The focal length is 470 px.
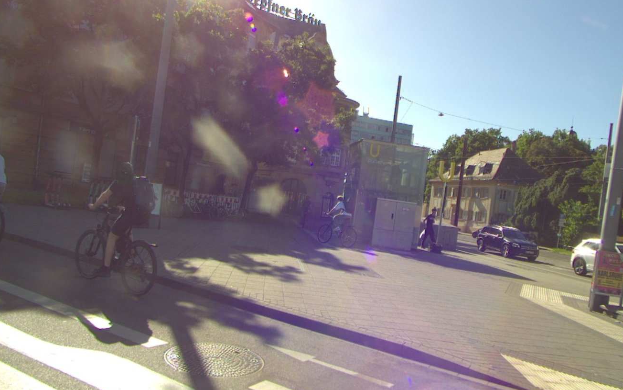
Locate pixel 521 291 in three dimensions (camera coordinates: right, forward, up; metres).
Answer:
(5.07, 11.19, -2.23)

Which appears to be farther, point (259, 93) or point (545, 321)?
point (259, 93)

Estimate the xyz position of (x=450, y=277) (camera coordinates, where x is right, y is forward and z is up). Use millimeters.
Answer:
(3528, 11818, -2004)

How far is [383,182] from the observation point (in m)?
19.4

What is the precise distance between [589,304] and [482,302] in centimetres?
378

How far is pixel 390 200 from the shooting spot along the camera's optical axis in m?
19.4

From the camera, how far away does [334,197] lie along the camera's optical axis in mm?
50555

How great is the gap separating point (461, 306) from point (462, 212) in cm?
6472

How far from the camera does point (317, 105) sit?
3122 cm

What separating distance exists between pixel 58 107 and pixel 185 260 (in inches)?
853

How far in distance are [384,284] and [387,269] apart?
7.05 feet

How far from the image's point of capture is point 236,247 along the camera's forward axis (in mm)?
11730

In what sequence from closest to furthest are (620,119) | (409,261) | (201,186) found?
(620,119) → (409,261) → (201,186)

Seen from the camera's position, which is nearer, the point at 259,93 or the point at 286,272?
the point at 286,272

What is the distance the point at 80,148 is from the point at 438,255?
2117 centimetres

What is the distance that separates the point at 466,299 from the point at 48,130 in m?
25.0

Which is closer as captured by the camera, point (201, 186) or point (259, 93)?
point (259, 93)

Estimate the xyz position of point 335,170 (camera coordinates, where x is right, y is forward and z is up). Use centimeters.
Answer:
(256, 4948, 244)

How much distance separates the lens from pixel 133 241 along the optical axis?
662cm

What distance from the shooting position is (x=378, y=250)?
16964 millimetres

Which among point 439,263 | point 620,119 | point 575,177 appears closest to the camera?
point 620,119

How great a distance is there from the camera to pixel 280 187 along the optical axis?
5313 centimetres

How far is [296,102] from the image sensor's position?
29.6 metres
